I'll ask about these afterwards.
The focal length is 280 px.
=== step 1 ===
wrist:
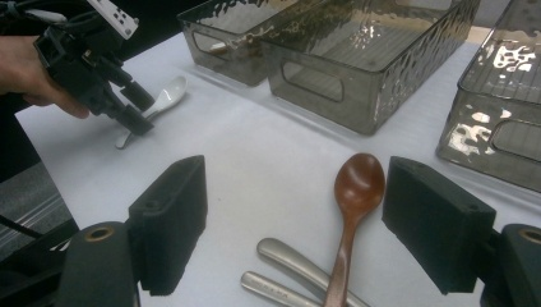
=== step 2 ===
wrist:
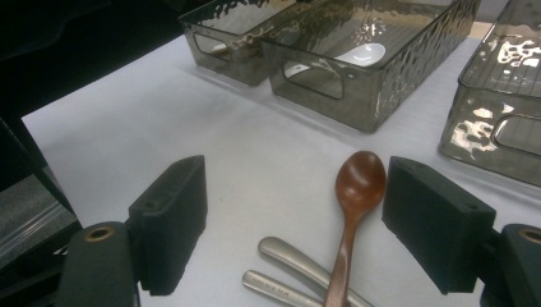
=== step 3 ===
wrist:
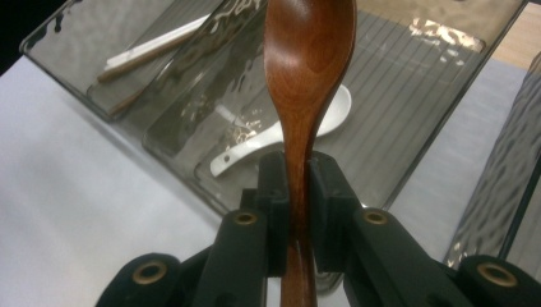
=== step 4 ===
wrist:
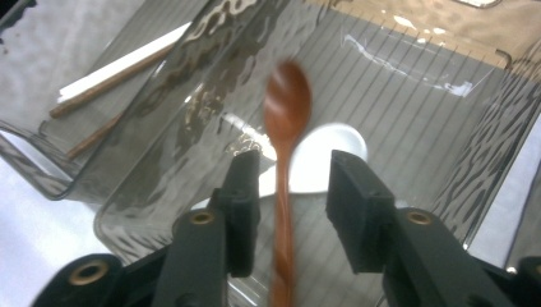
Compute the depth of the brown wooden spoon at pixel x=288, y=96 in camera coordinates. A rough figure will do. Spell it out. twenty-one centimetres
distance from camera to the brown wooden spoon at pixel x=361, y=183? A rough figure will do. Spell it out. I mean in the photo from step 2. twenty-three centimetres
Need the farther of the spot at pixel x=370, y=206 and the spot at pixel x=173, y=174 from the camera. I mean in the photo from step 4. the spot at pixel x=173, y=174
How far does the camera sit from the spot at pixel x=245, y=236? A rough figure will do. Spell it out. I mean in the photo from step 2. twenty-four centimetres
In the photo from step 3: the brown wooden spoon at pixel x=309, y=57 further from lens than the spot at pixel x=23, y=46 no
